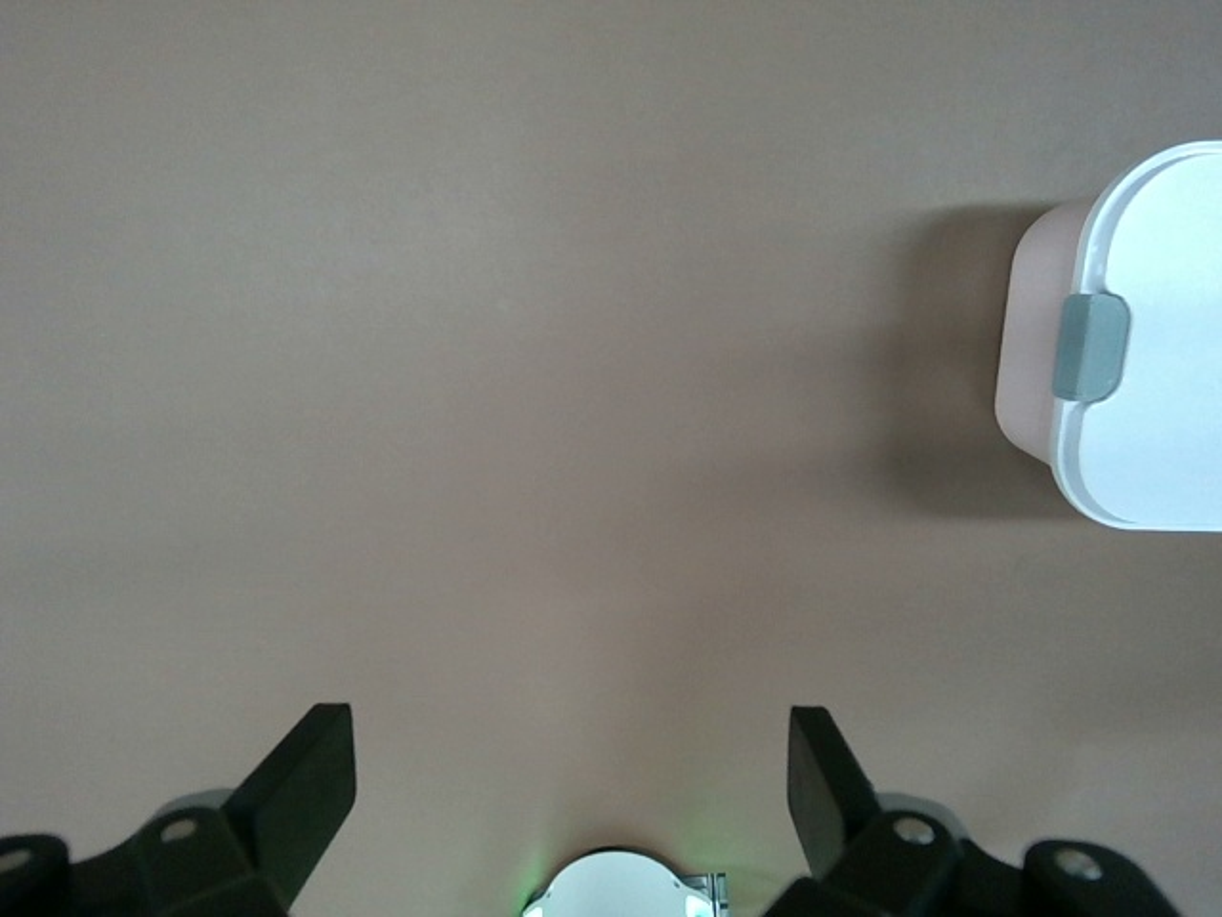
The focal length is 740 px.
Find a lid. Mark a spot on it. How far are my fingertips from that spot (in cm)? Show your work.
Where the fingertips would meet: at (570, 746), depth ≈ 16.4 cm
Lid: at (1138, 348), depth ≈ 45.2 cm
Ahead = object depth − fingertip depth = 45.2 − 16.4 = 28.8 cm
Right of the fingertips ≈ 33.2 cm
Down from the fingertips ≈ -13.5 cm
Total distance = √(ahead² + right² + down²) = √(28.8² + 33.2² + (-13.5)²) = 46.0 cm
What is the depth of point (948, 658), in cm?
66.9
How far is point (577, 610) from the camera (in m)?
0.658
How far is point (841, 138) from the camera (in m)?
0.564
